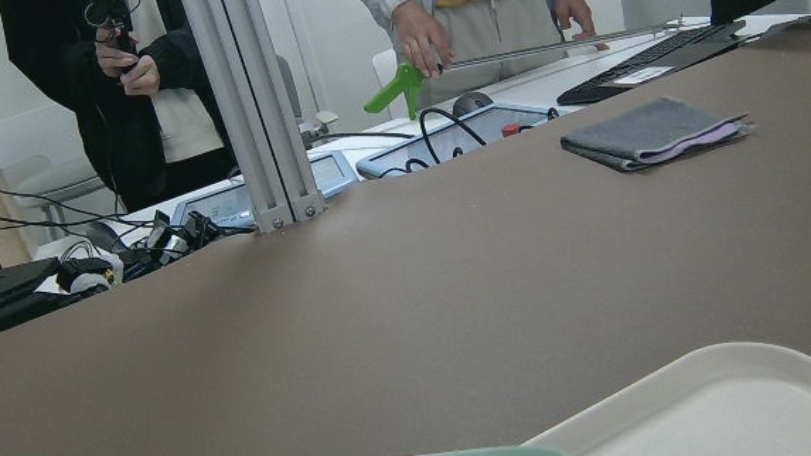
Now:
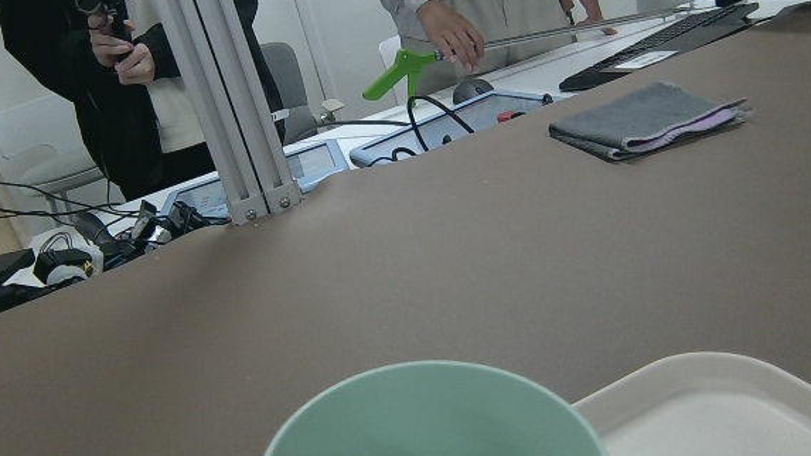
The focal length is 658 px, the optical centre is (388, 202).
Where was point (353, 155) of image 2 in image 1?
[360, 166]
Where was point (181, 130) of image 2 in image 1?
[184, 141]
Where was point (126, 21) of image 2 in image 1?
[131, 34]
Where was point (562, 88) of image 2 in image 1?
[560, 102]
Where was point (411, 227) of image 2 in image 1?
[437, 234]
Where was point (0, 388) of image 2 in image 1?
[51, 389]
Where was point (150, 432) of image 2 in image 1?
[212, 425]
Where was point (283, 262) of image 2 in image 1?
[316, 268]
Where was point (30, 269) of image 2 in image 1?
[54, 278]
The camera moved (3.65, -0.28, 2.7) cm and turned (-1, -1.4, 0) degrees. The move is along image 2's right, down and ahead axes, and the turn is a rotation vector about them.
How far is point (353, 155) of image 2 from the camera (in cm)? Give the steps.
In image 1: (360, 166)
Lens distortion: small
With the camera's turn undone = (360, 166) rotated by (1, 1.4, 0) degrees = (376, 154)
Parallax in x = 376 - 353 = 23 px
Pixels from centre = 376 - 388 = -12 px
Depth = (focal length * move right - pixels from centre * move ahead) / parallax = (658 * 3.65 - (-12) * 2.7) / 23 = (2401.7 - (-32.4)) / 23 = 2434.1 / 23 = 105.8 cm
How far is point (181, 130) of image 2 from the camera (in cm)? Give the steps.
In image 1: (184, 141)
Lens distortion: small
With the camera's turn undone = (184, 141) rotated by (1, 1.4, 0) degrees = (201, 130)
Parallax in x = 201 - 181 = 20 px
Pixels from centre = 201 - 388 = -187 px
Depth = (focal length * move right - pixels from centre * move ahead) / parallax = (658 * 3.65 - (-187) * 2.7) / 20 = (2401.7 - (-504.9)) / 20 = 2906.6 / 20 = 145.3 cm
